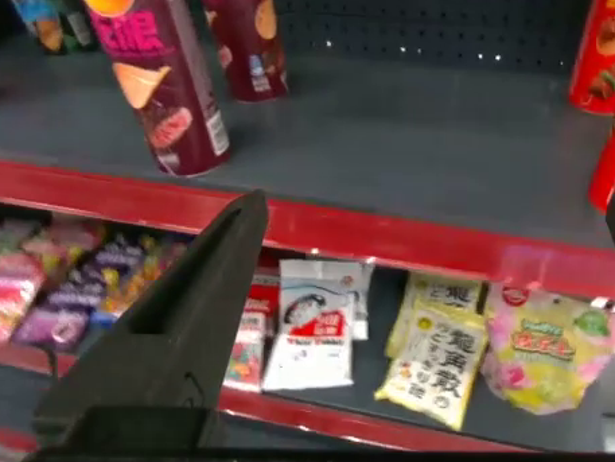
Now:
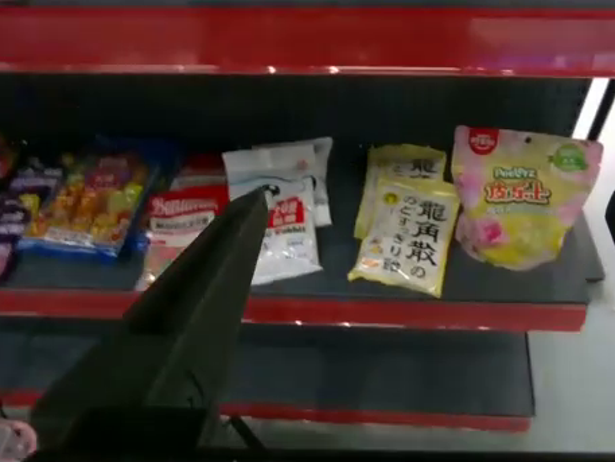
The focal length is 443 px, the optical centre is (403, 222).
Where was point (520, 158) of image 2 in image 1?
[547, 315]
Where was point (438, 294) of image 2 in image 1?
[457, 426]
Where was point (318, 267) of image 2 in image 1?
[349, 381]
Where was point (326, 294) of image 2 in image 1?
[352, 409]
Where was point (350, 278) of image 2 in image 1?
[377, 397]
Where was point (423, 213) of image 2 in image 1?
[452, 342]
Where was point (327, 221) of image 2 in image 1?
[364, 336]
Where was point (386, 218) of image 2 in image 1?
[418, 343]
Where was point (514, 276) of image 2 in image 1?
[533, 419]
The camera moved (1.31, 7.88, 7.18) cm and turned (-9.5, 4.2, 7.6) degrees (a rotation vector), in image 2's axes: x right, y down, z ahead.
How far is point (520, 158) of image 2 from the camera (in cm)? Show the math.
Same point in image 1: (547, 315)
Lens distortion: small
Without the rotation = (547, 315) rotated by (9.5, -4.2, -7.6) degrees = (516, 222)
Shift in y = 222 − 158 = 64 px
Pixels from centre = 222 − 222 = 0 px
Depth = (focal length × move down − pixels from centre × move ahead) ÷ shift = (443 × 7.88 − 0 × 7.18) ÷ 64 = (3490.84 − 0) ÷ 64 = 3490.84 ÷ 64 = 54.5 cm
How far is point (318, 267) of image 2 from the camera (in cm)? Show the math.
Same point in image 1: (349, 381)
Lens distortion: small
Without the rotation = (349, 381) rotated by (9.5, -4.2, -7.6) degrees = (335, 311)
Shift in y = 311 − 267 = 44 px
Pixels from centre = 311 − 222 = 89 px
Depth = (focal length × move down − pixels from centre × move ahead) ÷ shift = (443 × 7.88 − 89 × 7.18) ÷ 44 = (3490.84 − 639.02) ÷ 44 = 2851.82 ÷ 44 = 64.8 cm
